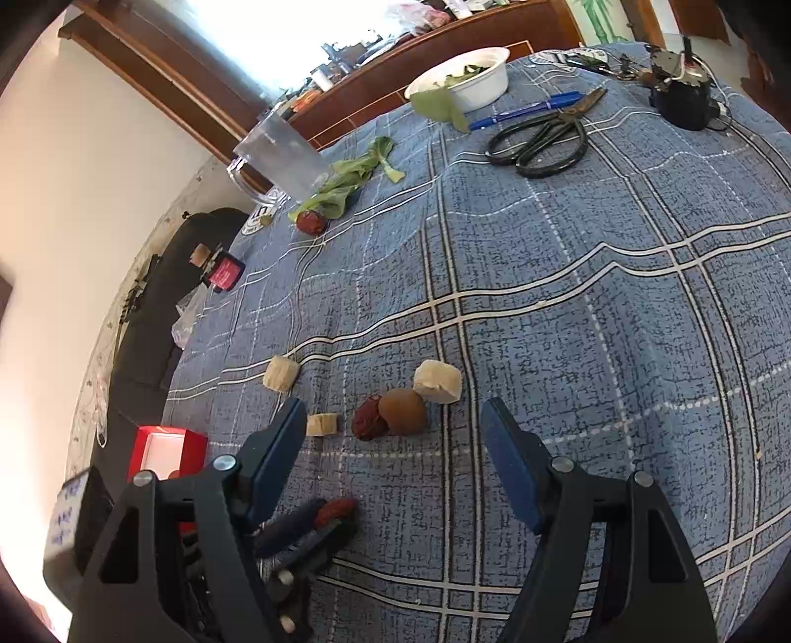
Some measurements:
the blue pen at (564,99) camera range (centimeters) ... 20.4
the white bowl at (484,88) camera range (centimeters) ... 25.5
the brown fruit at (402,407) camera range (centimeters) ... 14.7
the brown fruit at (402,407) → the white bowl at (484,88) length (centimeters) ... 34.4
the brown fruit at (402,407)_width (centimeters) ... 2.4
